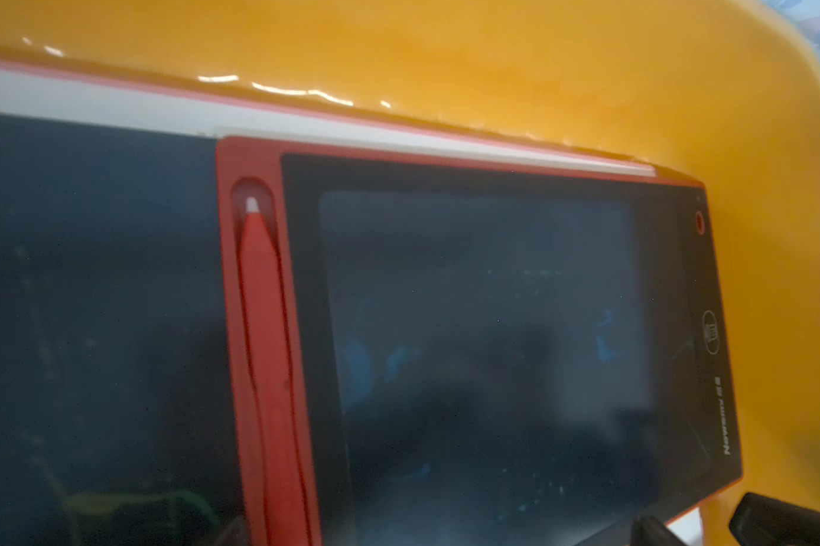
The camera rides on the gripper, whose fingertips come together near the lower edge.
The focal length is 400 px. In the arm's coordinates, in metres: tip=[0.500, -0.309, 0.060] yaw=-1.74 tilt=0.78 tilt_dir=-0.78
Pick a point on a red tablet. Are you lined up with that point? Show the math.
Red tablet: at (479, 363)
Where the gripper would land if lowered vertically: (407, 509)
Gap right in the picture ≈ 0.025 m
Gap up in the picture ≈ 0.039 m
Picture right, in the arm's axes = (cos(yaw), sin(yaw)) = (cos(-1.74), sin(-1.74)) = (-0.168, -0.986)
Picture up, in the arm's axes = (-sin(yaw), cos(yaw)) = (0.986, -0.168)
Move = gap right * picture right + gap up * picture up = 0.025 * (-0.168, -0.986) + 0.039 * (0.986, -0.168) = (0.034, -0.031) m
New position = tip + move = (0.500, -0.309) + (0.034, -0.031) = (0.534, -0.340) m
Length of the move = sqrt(0.034^2 + (-0.031)^2) = 0.046 m
Lined up (within 0.02 m)? 0.046 >= 0.02, so no
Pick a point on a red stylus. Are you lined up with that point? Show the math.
Red stylus: at (267, 336)
Where the gripper would land if lowered vertically: (407, 509)
Gap right in the picture ≈ -0.039 m
Gap up in the picture ≈ 0.045 m
Picture right, in the arm's axes = (cos(yaw), sin(yaw)) = (cos(-1.74), sin(-1.74)) = (-0.168, -0.986)
Picture up, in the arm's axes = (-sin(yaw), cos(yaw)) = (0.986, -0.168)
Move = gap right * picture right + gap up * picture up = -0.039 * (-0.168, -0.986) + 0.045 * (0.986, -0.168) = (0.051, 0.031) m
New position = tip + move = (0.500, -0.309) + (0.051, 0.031) = (0.551, -0.278) m
Length of the move = sqrt(0.051^2 + 0.031^2) = 0.060 m
Lined up (within 0.02 m)? 0.060 >= 0.02, so no
